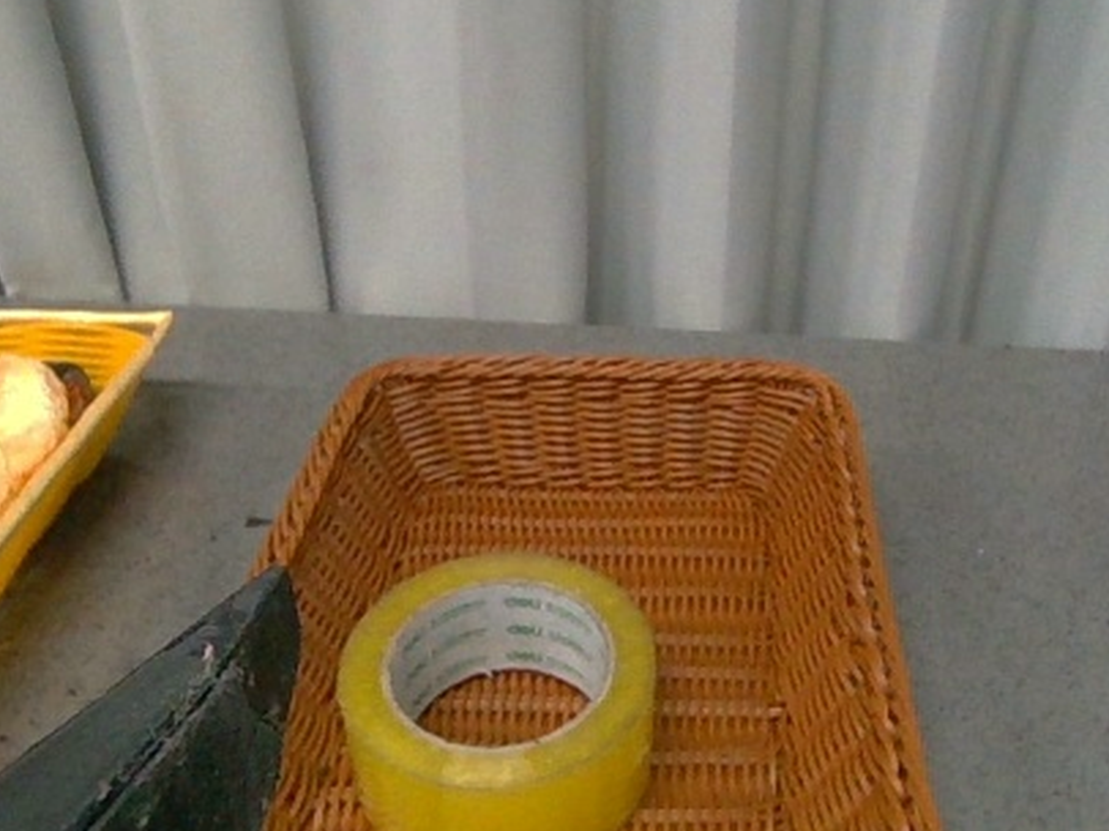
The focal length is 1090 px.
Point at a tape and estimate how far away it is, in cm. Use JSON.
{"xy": [498, 815], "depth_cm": 34.3}
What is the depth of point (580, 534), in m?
0.52
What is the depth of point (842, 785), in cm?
36.4
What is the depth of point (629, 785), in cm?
37.5
